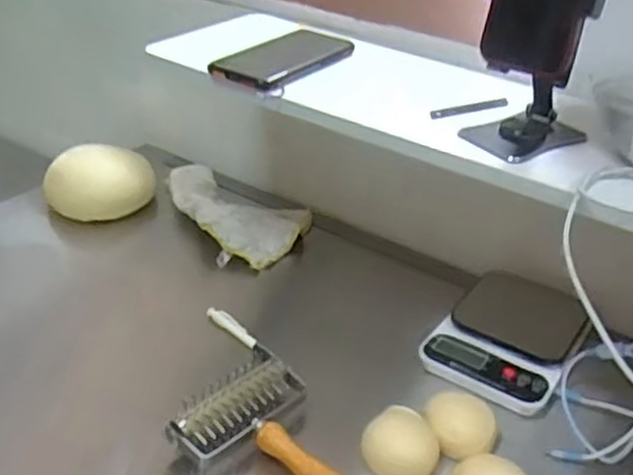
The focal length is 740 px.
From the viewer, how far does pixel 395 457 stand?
24.83 inches

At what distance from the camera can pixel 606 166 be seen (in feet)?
1.997

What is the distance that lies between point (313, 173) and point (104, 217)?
0.949 feet

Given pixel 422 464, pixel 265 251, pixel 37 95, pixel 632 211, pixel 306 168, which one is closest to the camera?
pixel 632 211

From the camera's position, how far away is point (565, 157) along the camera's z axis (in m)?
0.625

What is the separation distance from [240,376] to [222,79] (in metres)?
0.291

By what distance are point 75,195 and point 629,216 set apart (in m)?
0.676

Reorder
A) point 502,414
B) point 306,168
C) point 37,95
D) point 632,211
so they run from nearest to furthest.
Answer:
point 632,211 < point 502,414 < point 306,168 < point 37,95

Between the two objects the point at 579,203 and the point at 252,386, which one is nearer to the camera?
the point at 579,203

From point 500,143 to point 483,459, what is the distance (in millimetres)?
265

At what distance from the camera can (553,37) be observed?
59.0cm

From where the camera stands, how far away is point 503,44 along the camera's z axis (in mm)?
615

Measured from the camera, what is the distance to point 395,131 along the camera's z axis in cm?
65.5

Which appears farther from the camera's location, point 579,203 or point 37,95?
point 37,95

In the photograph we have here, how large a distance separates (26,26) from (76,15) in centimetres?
15.8

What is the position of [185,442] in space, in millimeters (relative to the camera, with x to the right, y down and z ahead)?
(-109, 171, 622)

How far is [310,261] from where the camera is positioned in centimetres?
99.3

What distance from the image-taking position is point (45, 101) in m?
1.697

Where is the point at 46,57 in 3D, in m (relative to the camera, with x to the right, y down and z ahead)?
(-0.602, -0.401, 1.658)

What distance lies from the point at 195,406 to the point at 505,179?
12.77 inches

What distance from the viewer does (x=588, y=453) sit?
0.653 meters

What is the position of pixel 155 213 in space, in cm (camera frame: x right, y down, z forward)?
(-22.1, -3.3, 101.9)

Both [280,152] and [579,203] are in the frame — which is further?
[280,152]
